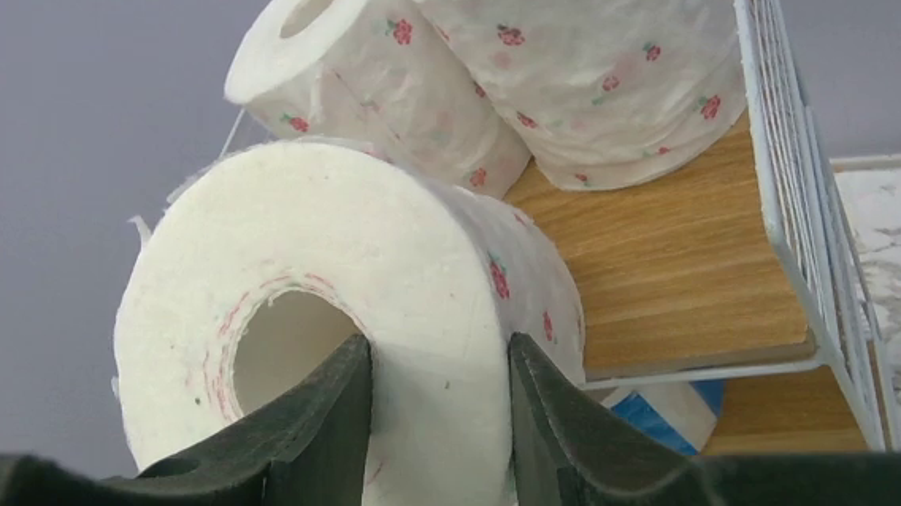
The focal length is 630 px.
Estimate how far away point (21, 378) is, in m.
0.537
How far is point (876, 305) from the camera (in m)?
0.572
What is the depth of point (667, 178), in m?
0.255
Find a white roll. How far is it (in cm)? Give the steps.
Location: (302, 245)
Endpoints: (158, 227), (508, 460)
Size in the image = sqrt((508 - 158)^2 + (460 - 227)^2) = 420 px
True size ≈ 9.8 cm
Distance from the camera = focal length * true size / size in the image = 630 * 9.8 / 420 = 14.7 cm
